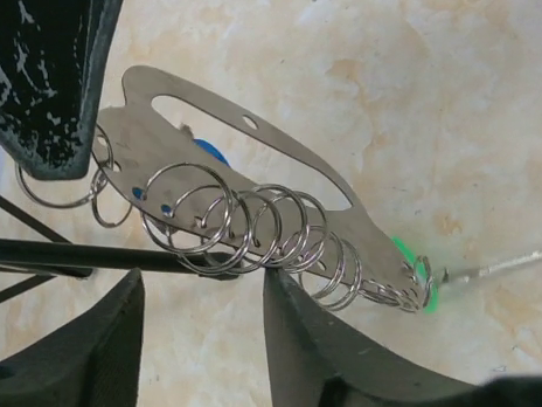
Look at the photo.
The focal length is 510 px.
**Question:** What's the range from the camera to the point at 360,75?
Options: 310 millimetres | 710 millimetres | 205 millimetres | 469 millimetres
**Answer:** 310 millimetres

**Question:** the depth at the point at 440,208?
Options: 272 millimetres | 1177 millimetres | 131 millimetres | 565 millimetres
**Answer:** 272 millimetres

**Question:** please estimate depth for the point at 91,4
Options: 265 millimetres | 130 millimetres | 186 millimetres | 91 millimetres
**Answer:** 91 millimetres

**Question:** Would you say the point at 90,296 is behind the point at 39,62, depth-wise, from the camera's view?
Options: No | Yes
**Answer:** Yes

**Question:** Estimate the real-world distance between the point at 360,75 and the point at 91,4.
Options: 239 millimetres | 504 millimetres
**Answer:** 239 millimetres

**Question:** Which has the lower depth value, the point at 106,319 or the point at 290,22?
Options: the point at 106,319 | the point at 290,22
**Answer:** the point at 106,319

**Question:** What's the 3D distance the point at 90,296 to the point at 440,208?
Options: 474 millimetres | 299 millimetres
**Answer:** 299 millimetres

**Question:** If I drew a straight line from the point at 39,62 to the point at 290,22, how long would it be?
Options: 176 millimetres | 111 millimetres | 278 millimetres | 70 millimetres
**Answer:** 278 millimetres

